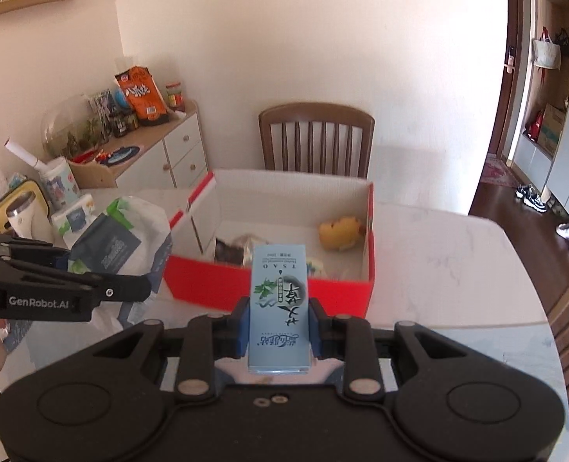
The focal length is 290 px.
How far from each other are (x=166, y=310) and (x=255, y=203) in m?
0.239

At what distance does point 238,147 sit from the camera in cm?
124.4

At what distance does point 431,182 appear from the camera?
3.882 feet

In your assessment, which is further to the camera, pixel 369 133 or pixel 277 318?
pixel 369 133

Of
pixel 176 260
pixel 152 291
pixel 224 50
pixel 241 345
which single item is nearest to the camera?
pixel 241 345

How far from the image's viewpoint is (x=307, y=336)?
12.2cm

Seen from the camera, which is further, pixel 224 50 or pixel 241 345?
pixel 224 50

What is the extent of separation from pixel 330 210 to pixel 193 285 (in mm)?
252

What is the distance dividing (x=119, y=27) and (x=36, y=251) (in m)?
1.302

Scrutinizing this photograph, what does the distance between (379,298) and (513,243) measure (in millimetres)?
1815

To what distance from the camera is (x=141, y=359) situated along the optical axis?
64 millimetres

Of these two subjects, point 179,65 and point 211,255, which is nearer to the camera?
point 211,255

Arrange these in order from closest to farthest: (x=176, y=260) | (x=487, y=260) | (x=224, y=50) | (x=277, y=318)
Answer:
1. (x=277, y=318)
2. (x=176, y=260)
3. (x=487, y=260)
4. (x=224, y=50)

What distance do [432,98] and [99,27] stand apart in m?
1.376

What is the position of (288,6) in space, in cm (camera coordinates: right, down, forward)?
(1.9, -81.3, 82.0)

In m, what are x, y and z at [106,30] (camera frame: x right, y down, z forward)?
(-0.744, -0.850, 0.828)

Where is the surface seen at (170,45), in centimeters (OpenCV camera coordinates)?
(-46.8, -77.2, 96.1)

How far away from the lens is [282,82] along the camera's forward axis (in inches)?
40.42

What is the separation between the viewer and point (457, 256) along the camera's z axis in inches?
17.68

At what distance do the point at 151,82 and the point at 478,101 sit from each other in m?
1.245

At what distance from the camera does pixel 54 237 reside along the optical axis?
53.9cm

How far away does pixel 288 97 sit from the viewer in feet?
3.501

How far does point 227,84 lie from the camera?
105.8 cm
